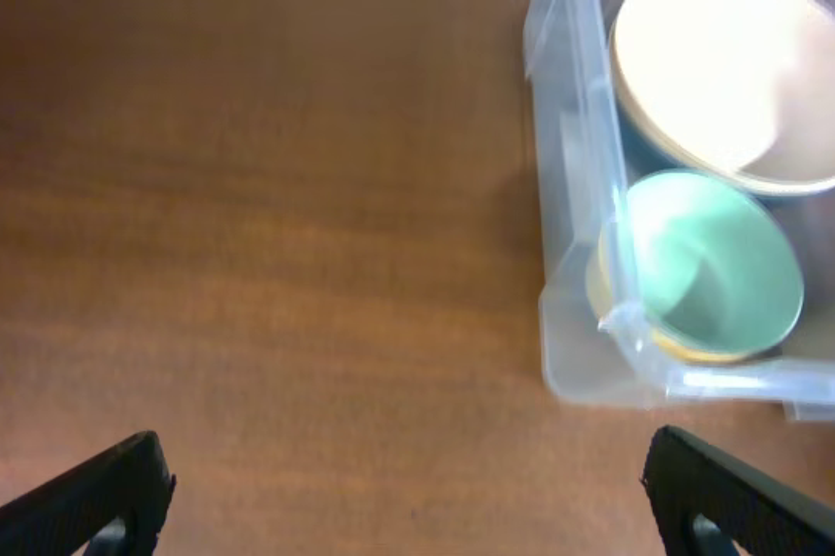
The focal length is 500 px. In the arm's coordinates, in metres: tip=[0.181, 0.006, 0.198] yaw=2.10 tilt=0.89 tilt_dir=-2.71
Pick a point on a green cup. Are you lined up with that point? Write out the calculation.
Green cup: pixel (718, 267)
Spot straight below the gripper: (363, 489)
Offset right in the picture ~ 0.240 m
Offset up in the picture ~ 0.145 m
Picture right, in the arm's axes = (cos(yaw), sin(yaw)) = (cos(2.10), sin(2.10)) = (-0.505, 0.863)
Picture up, in the arm's axes = (-sin(yaw), cos(yaw)) = (-0.863, -0.505)
Move = offset right * picture right + offset up * picture up = 0.240 * (-0.505, 0.863) + 0.145 * (-0.863, -0.505) = (-0.246, 0.134) m
Goal = tip + move = (0.181, 0.006) + (-0.246, 0.134) = (-0.065, 0.140) m
Distance to move = sqrt((-0.246)**2 + 0.134**2) = 0.280 m
Lined up (within 0.02 m)? 0.280 >= 0.02, so no
